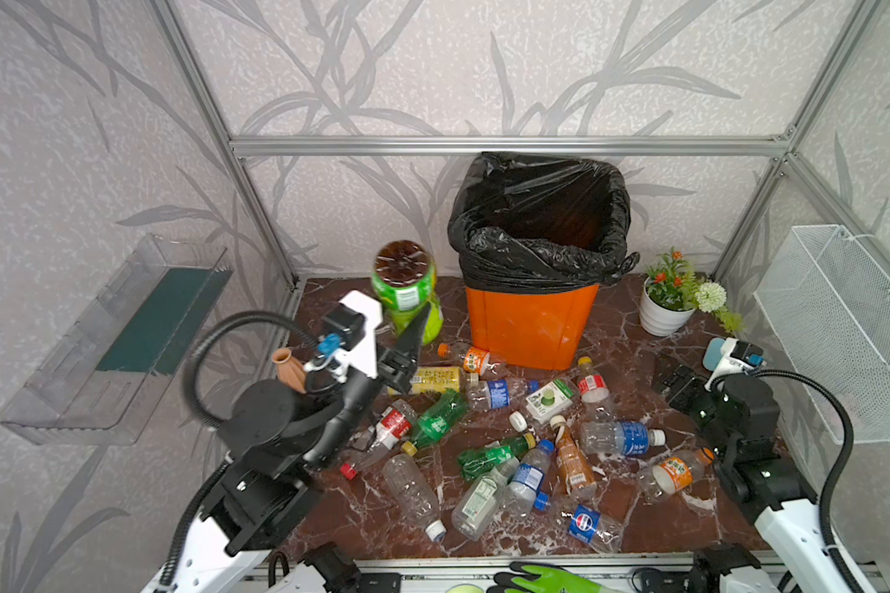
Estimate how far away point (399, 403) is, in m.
0.909
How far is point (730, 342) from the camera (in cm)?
68.9
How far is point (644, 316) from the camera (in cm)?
108.1
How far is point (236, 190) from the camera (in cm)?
101.8
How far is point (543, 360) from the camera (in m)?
1.024
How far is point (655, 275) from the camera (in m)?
1.027
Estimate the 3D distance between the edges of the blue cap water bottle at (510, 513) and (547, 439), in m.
0.161
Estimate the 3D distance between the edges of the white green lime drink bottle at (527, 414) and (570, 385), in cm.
11.4
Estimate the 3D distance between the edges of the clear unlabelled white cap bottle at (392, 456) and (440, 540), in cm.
17.3
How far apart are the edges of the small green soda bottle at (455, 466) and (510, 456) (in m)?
0.105
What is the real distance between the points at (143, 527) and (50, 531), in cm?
16.6
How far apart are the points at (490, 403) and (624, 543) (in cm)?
35.8
